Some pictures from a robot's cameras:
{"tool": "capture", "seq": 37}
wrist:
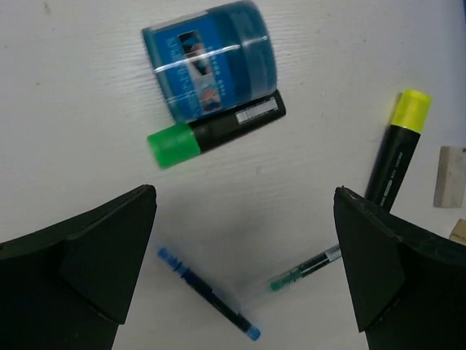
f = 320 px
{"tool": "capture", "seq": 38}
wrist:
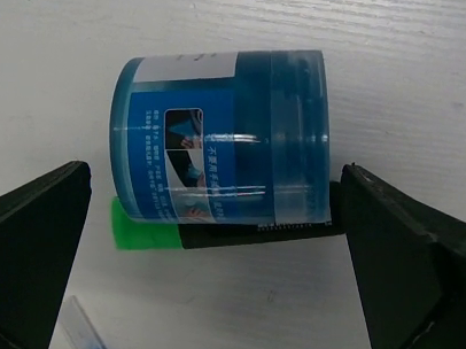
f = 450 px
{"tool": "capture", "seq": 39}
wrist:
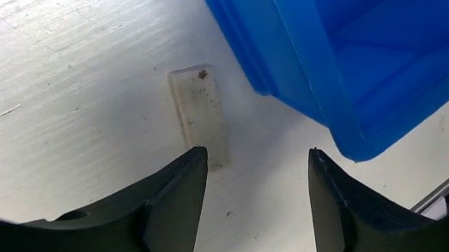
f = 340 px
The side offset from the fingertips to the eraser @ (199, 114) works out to 2.8 cm to the left.
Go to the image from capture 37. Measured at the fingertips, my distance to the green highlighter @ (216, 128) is 9.6 cm.
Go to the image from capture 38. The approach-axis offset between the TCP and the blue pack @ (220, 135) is 0.5 cm.
